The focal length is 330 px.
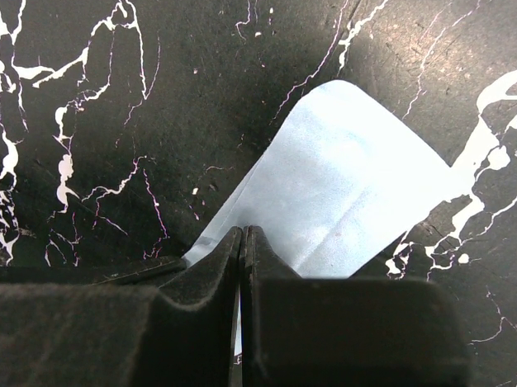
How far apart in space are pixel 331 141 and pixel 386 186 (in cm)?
2.9

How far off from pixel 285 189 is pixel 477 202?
76mm

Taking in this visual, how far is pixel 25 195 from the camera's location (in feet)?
0.583

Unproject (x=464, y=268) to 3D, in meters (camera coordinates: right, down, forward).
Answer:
(0.087, 0.032, 0.135)

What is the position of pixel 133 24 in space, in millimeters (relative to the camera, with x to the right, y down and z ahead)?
(-51, -69, 132)

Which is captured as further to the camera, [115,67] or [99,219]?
[99,219]

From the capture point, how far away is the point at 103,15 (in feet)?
0.438

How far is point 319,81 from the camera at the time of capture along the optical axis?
0.405 ft

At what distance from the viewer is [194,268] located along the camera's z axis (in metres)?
0.093

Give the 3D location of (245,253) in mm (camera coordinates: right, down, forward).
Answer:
(-4, 20, 106)

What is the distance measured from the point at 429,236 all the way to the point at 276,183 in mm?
68

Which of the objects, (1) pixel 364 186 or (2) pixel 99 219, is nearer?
(1) pixel 364 186

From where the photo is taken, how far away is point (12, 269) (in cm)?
11.2

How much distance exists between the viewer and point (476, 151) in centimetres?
11.9

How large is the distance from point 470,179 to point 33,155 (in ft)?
0.667

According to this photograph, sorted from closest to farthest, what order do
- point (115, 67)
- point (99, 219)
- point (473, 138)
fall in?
point (473, 138) → point (115, 67) → point (99, 219)

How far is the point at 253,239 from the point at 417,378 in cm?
9.2

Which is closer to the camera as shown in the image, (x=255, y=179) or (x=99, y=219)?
(x=255, y=179)

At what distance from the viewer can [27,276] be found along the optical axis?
0.369 ft

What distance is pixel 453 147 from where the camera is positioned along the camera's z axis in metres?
0.120

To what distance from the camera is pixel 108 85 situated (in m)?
0.144

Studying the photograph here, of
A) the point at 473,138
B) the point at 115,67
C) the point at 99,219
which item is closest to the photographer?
the point at 473,138

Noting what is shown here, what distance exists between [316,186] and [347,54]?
0.172 ft
